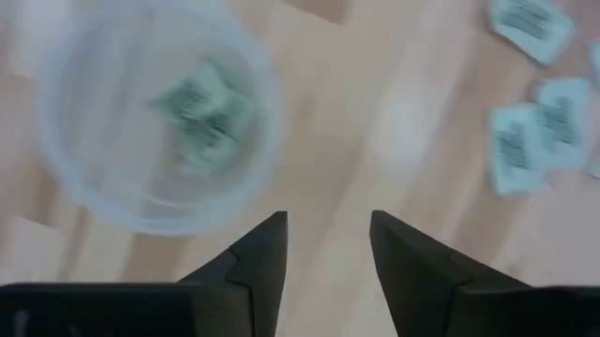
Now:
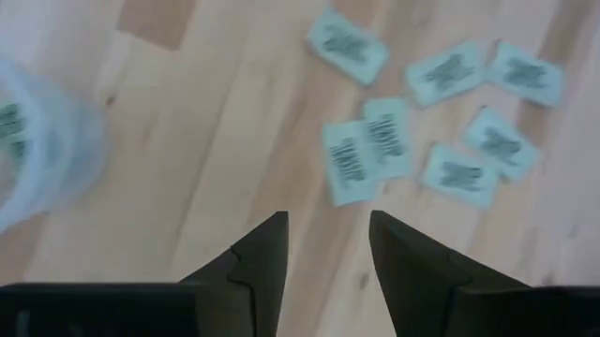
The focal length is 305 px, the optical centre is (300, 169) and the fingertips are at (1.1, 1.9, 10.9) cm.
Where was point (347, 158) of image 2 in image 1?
[514, 145]
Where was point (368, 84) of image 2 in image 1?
[546, 64]
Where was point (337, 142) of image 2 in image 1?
[505, 127]
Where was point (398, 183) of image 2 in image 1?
[567, 175]
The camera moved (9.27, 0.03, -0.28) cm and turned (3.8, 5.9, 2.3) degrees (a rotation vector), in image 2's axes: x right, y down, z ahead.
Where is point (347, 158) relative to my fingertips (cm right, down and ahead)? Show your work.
Same point in image 1: (514, 145)
Lens distortion: small
With the camera's turn undone = (514, 145) rotated by (-3.8, -5.9, -2.3) degrees = (469, 159)
Shift in x = 469 − 347 = 122 px
Pixels from centre = 469 − 300 = 169 px
Depth = (focal length × move right − pixels from centre × move ahead) / shift = (305 × 9.27 − 169 × (-0.28)) / 122 = (2827.35 − (-47.32)) / 122 = 2874.67 / 122 = 23.6 cm
Right of the camera = (x − centre x) × depth / focal length = (347 − 300) × 23.6 / 305 = 3.6 cm
Down from the camera = (y − centre y) × depth / focal length = (158 − 169) × 23.6 / 305 = -0.9 cm
Offset = (right, down, depth) − fingertips = (3.6, -0.9, 23.6) − (1.1, 1.9, 10.9) = (2.5, -2.8, 12.7) cm
Between the fingers? no
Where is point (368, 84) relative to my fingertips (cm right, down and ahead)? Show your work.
Same point in image 1: (546, 64)
Lens distortion: small
With the camera's turn undone = (546, 64) rotated by (-3.8, -5.9, -2.3) degrees = (490, 84)
Shift in x = 490 − 368 = 122 px
Pixels from centre = 490 − 300 = 190 px
Depth = (focal length × move right − pixels from centre × move ahead) / shift = (305 × 9.27 − 190 × (-0.28)) / 122 = (2827.35 − (-53.2)) / 122 = 2880.55 / 122 = 23.6 cm
Right of the camera = (x − centre x) × depth / focal length = (368 − 300) × 23.6 / 305 = 5.3 cm
Down from the camera = (y − centre y) × depth / focal length = (84 − 169) × 23.6 / 305 = -6.6 cm
Offset = (right, down, depth) − fingertips = (5.3, -6.6, 23.6) − (1.1, 1.9, 10.9) = (4.2, -8.5, 12.7) cm
Between the fingers? no
